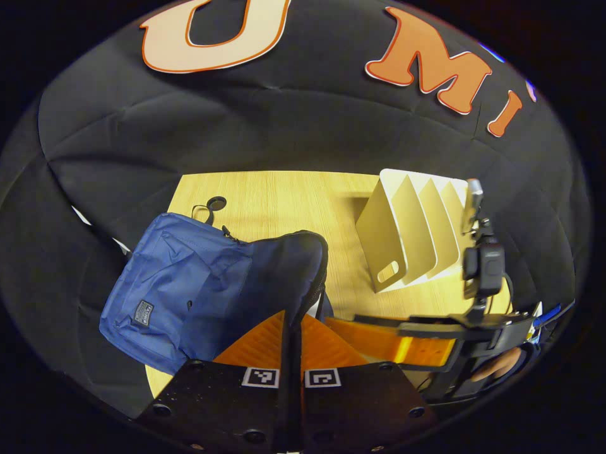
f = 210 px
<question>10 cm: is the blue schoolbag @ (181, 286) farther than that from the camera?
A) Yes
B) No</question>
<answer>A</answer>
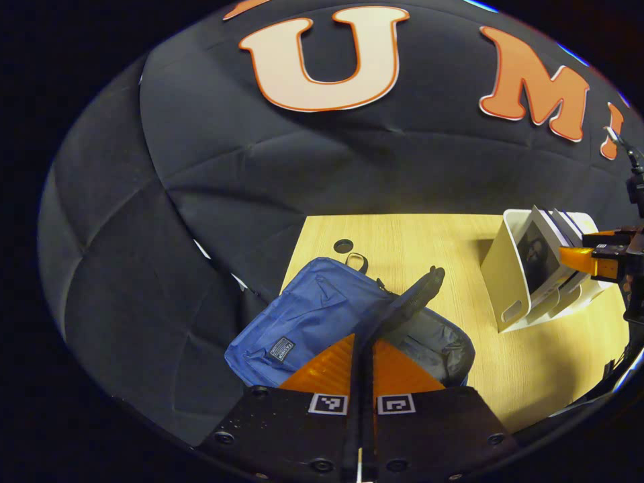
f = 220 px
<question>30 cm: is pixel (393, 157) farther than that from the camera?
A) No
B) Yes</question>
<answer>B</answer>
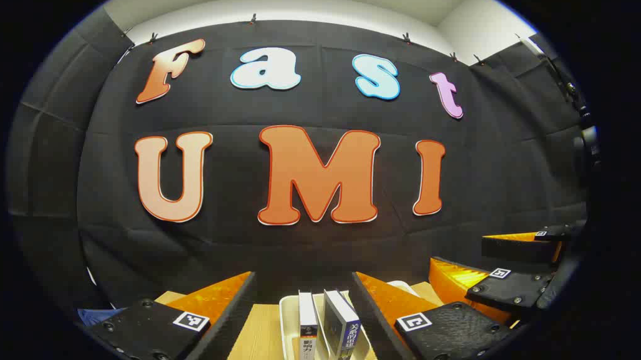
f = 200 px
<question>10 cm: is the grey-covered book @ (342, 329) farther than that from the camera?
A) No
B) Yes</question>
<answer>B</answer>
